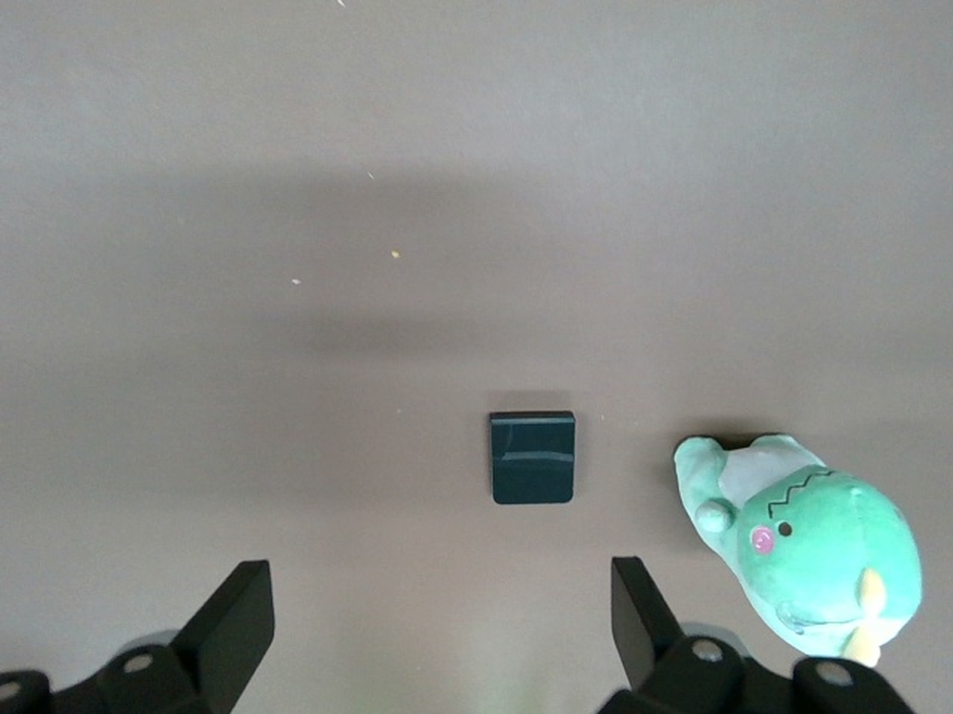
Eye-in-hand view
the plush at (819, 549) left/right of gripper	right
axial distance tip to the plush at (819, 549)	0.165 metres
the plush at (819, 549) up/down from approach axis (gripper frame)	down by 0.073 metres
